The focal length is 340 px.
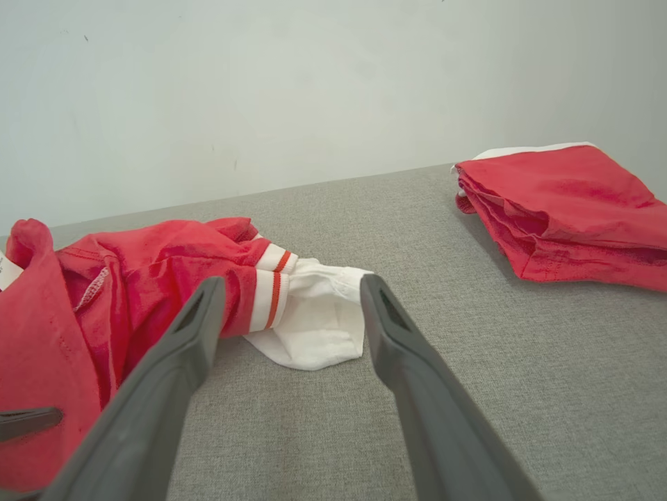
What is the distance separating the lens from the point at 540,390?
181 millimetres

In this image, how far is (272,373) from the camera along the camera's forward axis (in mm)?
201

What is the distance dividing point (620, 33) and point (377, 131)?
41.4cm

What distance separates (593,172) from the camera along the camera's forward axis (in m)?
0.295

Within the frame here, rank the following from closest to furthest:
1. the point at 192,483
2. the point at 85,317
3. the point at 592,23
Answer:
the point at 192,483, the point at 85,317, the point at 592,23

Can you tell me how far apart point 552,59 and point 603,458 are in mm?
643

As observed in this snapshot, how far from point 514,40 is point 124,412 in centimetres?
71.1

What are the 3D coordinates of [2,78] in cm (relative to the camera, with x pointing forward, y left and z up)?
(52.7, 56.4, 29.7)

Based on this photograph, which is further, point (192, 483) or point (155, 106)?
point (155, 106)

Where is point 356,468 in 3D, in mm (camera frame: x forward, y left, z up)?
(155, -11, -105)

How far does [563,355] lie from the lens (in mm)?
196

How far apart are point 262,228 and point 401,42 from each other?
41.4cm

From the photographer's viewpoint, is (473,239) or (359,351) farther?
(473,239)

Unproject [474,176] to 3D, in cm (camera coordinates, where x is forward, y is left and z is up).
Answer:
(29.7, -11.8, 6.2)

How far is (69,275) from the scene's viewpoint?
0.193 metres

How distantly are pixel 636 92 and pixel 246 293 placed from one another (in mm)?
788

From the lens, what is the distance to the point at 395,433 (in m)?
0.167

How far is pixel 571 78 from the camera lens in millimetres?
607

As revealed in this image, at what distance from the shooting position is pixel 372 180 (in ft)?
1.494

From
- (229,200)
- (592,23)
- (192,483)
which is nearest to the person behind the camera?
(192,483)

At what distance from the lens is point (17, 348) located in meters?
0.166

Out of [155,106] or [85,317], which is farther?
[155,106]

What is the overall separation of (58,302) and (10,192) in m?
0.677
